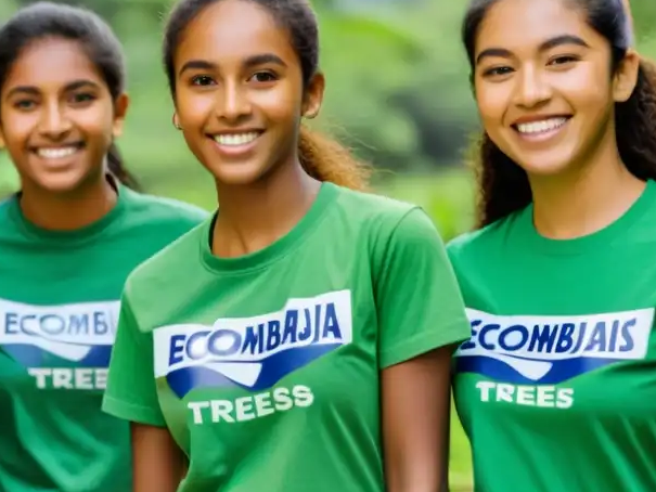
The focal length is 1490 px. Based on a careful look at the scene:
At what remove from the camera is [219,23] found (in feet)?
8.12

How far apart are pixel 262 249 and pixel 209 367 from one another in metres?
0.21

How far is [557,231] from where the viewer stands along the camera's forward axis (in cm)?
250

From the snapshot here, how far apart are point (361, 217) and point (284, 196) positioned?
15 centimetres

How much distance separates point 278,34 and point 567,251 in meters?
0.60

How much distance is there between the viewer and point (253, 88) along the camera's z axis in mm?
2467

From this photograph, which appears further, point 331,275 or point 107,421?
point 107,421

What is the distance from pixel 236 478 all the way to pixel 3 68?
48.8 inches

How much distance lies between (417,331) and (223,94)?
505mm

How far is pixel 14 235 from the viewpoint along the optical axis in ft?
10.6

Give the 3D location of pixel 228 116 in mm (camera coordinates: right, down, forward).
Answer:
(-163, -212, 2443)

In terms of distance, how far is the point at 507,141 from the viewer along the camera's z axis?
249 cm

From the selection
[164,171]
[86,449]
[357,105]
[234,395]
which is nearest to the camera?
[234,395]

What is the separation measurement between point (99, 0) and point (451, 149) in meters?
4.87

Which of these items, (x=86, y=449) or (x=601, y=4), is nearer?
(x=601, y=4)

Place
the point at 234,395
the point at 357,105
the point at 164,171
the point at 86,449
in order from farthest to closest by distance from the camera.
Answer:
the point at 357,105 → the point at 164,171 → the point at 86,449 → the point at 234,395

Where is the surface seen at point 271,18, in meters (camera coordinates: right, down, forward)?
(-0.09, -0.38, 2.48)

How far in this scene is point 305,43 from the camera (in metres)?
2.52

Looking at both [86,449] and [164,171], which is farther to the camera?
[164,171]

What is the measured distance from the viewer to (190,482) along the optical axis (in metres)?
2.44

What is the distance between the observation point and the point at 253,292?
7.98 ft

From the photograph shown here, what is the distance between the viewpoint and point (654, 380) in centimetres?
228

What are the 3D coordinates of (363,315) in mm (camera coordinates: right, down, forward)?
(57, 111, 2373)
